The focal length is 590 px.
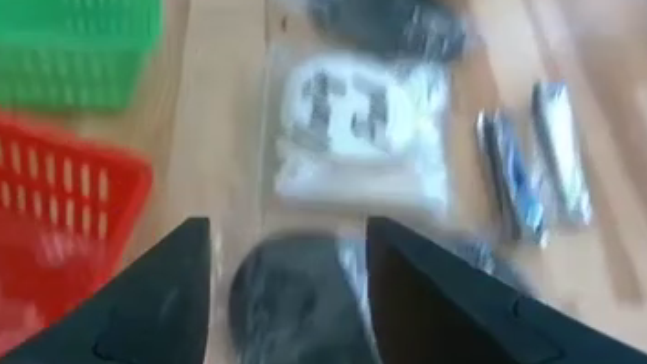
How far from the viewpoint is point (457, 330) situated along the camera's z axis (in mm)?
76

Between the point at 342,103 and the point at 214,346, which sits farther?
the point at 342,103

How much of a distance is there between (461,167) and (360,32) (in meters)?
0.09

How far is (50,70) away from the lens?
0.832 feet

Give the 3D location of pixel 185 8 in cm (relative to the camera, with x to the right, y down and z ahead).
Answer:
(-7.9, -9.9, 32.6)

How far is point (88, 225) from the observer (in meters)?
0.23

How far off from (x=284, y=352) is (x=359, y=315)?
32 millimetres

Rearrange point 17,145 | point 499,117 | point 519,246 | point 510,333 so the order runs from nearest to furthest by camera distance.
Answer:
point 510,333 → point 17,145 → point 519,246 → point 499,117

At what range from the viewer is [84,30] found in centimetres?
30.0

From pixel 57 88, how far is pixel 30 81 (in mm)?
13

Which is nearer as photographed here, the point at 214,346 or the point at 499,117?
the point at 214,346

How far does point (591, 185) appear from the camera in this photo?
32.7 cm

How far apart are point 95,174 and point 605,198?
0.832 ft

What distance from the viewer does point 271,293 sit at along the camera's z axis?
0.785 feet

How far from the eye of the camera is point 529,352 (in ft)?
0.21

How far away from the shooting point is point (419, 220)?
11.37 inches

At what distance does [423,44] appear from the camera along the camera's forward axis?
347 mm

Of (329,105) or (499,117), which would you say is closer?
(329,105)

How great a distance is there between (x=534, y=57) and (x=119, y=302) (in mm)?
349

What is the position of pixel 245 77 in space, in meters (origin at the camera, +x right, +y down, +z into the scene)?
(-0.042, -0.055, 0.310)

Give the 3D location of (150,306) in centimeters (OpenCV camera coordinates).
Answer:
(-2.0, 1.5, 6.9)

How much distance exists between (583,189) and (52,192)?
25.7cm

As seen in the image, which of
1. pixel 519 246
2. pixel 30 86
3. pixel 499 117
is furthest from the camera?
pixel 499 117
